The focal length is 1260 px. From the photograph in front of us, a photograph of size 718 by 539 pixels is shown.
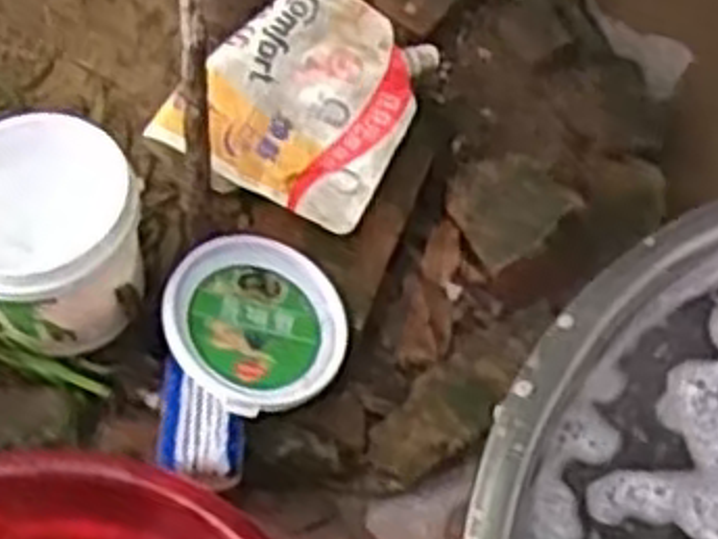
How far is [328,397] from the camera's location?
2.793ft

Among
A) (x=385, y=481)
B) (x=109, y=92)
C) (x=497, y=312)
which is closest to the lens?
(x=385, y=481)

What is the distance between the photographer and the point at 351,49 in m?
0.924

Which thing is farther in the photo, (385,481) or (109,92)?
(109,92)

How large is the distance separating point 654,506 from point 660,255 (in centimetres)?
16.4

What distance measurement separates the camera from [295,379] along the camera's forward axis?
83.2 cm

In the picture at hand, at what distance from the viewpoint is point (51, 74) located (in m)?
1.034

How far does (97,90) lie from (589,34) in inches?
16.49

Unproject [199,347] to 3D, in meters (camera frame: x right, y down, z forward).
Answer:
(-0.103, 0.050, 0.819)

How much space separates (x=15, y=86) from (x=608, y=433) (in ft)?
1.963

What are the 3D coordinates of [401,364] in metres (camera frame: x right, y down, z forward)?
(0.030, 0.066, 0.883)

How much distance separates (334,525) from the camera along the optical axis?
0.841 meters

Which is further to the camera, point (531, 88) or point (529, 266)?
point (531, 88)

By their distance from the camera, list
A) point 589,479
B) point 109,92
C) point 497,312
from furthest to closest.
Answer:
point 109,92 > point 497,312 > point 589,479

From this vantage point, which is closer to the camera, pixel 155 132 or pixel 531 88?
pixel 155 132

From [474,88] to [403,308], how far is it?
0.233 meters

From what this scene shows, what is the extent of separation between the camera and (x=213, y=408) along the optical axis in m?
0.795

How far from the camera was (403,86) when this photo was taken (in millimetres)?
935

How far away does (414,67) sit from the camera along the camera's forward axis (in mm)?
933

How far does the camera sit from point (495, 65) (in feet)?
3.467

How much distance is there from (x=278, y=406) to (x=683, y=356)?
10.08 inches

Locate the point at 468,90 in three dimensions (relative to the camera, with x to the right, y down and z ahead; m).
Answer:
(0.091, -0.148, 1.039)

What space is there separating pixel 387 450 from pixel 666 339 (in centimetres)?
20.8
